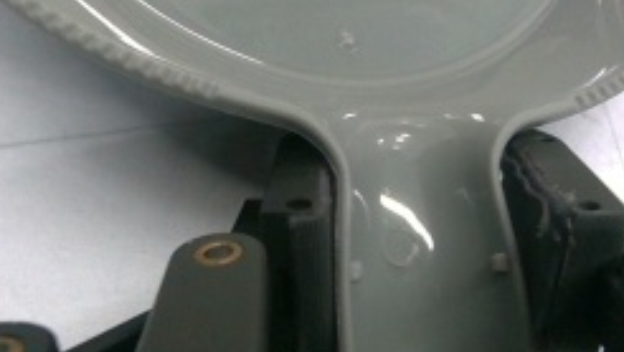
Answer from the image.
| range to pixel x=445, y=333 (millimeters) | 84 |
| depth of pixel x=579, y=241 (millimeters) | 76 |
| pixel x=485, y=36 camera distance (millimeters) | 126 |
| distance camera to pixel x=533, y=115 (millimeters) | 104 |
| estimated 3D distance, pixel x=485, y=36 to pixel x=579, y=241 (millimeters) | 65 |
| farther one between pixel x=495, y=231 and pixel x=181, y=130 | pixel x=181, y=130 |
